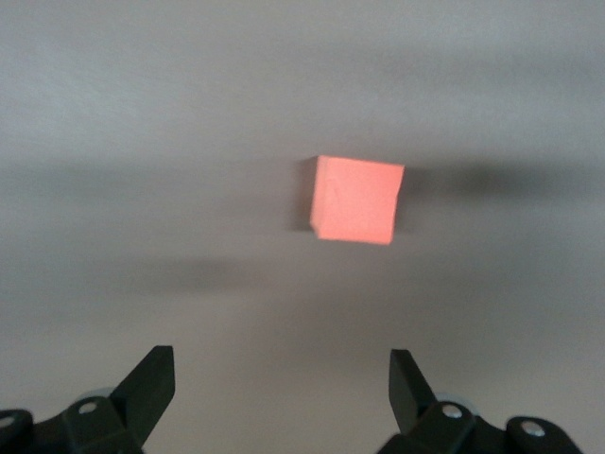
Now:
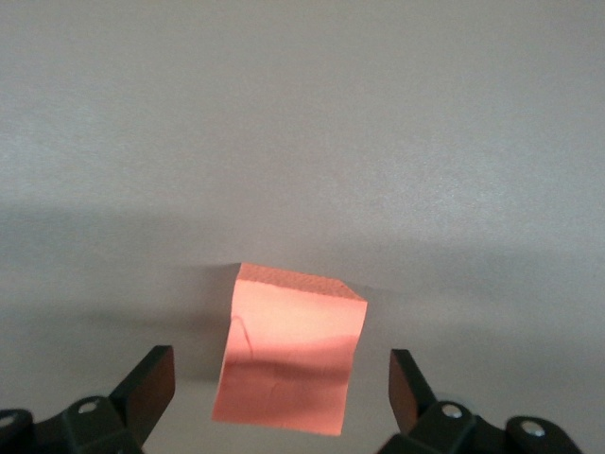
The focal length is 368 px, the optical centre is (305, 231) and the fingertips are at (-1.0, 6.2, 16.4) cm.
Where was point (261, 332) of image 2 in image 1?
[344, 190]
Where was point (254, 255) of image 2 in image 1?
[326, 150]
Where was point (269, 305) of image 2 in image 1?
[348, 173]
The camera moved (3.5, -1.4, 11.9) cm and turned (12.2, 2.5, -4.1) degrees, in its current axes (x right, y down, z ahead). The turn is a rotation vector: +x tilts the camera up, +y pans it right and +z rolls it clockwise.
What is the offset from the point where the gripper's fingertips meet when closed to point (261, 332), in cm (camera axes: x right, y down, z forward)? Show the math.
Same point in image 1: (344, 190)
Lens distortion: small
Corrected for the turn = (344, 190) rotated by (-12.2, -2.5, 4.1) degrees = (328, 271)
Shift in x = 328 - 261 = 67 px
Pixels from centre = 328 - 305 = 23 px
Depth = (focal length · move right - pixels from centre · move ahead) / shift = (368 · 3.5 - 23 · 11.9) / 67 = (1288 - 273.7) / 67 = 1014.3 / 67 = 15.1 cm
Right of the camera = (x - centre x) · depth / focal length = (261 - 305) · 15.1 / 368 = -1.8 cm
Down from the camera = (y - centre y) · depth / focal length = (332 - 231) · 15.1 / 368 = 4.1 cm
From the fingertips = (right, down, depth) - fingertips = (-1.8, 4.1, 15.1) - (-1.0, 6.2, 16.4) = (-0.8, -2.1, -1.3) cm
Between the fingers? no
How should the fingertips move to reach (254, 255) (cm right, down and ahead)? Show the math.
Same point in image 1: (326, 150)
Lens distortion: small
Corrected for the turn = (326, 150) rotated by (-12.2, -2.5, 4.1) degrees = (312, 231)
Shift in x = 312 - 254 = 58 px
Pixels from centre = 312 - 305 = 7 px
Depth = (focal length · move right - pixels from centre · move ahead) / shift = (368 · 3.5 - 7 · 11.9) / 58 = (1288 - 83.3) / 58 = 1204.7 / 58 = 20.8 cm
Right of the camera = (x - centre x) · depth / focal length = (254 - 305) · 20.8 / 368 = -2.9 cm
Down from the camera = (y - centre y) · depth / focal length = (255 - 231) · 20.8 / 368 = 1.4 cm
From the fingertips = (right, down, depth) - fingertips = (-2.9, 1.4, 20.8) - (-1.0, 6.2, 16.4) = (-1.9, -4.8, 4.4) cm
Between the fingers? no
